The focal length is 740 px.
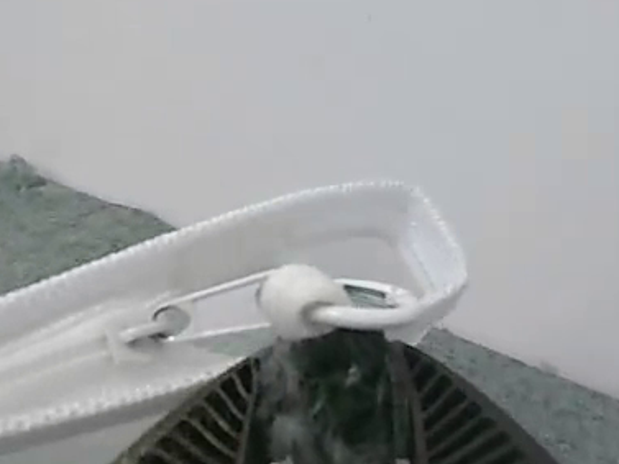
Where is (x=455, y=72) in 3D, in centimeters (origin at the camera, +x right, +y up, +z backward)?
(9.0, 9.8, -44.6)

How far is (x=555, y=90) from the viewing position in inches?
16.74

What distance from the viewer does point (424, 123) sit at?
1.557 feet

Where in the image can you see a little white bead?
[296,297]

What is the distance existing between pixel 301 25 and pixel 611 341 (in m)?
0.298

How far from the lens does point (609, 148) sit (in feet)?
1.404

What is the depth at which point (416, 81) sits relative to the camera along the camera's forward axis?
462mm

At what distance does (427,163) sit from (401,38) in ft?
0.282

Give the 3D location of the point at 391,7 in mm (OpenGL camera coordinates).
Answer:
(49, 136, -442)

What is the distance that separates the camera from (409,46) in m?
0.452

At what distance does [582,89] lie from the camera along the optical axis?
418 mm

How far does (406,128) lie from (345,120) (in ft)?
0.141

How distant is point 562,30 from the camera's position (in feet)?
1.332

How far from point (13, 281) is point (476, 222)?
32.0 cm

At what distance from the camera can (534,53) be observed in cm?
41.9
